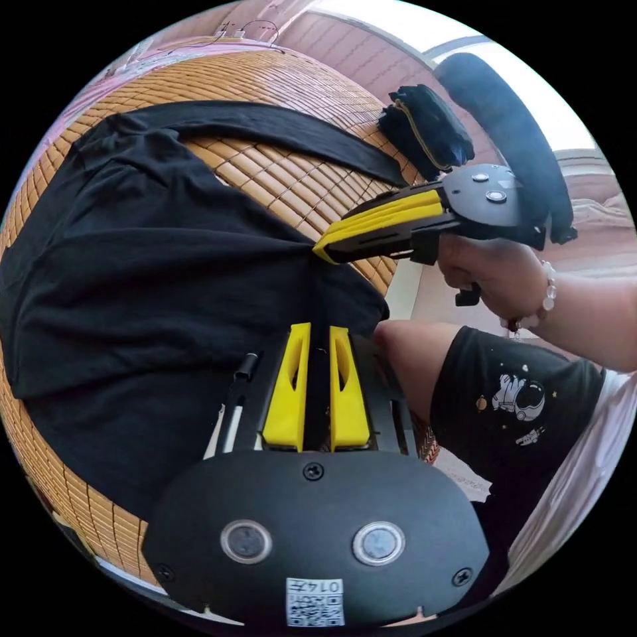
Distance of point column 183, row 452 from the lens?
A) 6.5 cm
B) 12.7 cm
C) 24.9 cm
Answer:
B
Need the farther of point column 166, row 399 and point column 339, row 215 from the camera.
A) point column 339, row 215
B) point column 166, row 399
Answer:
A
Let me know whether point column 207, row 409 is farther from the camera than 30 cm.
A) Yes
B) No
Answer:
B
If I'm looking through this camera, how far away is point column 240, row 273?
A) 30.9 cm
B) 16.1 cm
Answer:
B
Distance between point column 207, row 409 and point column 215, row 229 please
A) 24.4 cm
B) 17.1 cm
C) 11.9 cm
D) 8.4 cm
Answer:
B
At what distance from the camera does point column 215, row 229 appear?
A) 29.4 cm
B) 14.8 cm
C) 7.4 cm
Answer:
B
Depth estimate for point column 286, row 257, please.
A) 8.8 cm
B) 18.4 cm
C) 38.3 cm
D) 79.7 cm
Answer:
B
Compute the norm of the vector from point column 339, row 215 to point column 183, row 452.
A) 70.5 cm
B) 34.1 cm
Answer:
B
